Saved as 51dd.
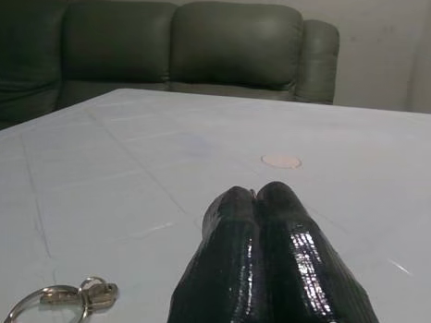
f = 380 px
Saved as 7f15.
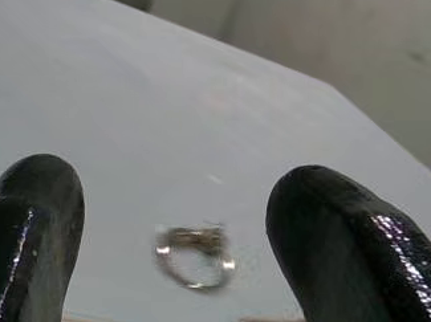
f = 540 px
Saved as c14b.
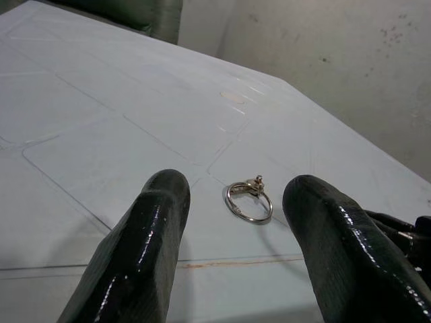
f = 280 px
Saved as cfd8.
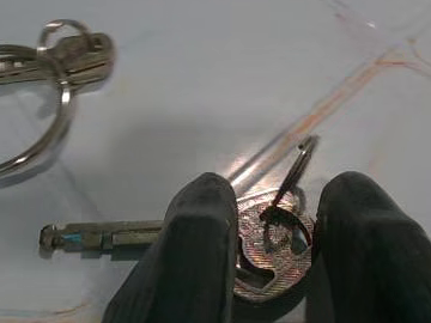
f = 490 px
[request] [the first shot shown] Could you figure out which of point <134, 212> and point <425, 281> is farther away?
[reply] point <134, 212>
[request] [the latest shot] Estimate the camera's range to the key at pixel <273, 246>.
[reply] approx. 104 mm
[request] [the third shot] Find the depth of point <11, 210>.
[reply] approx. 145 mm
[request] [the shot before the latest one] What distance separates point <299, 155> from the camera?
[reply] approx. 385 mm
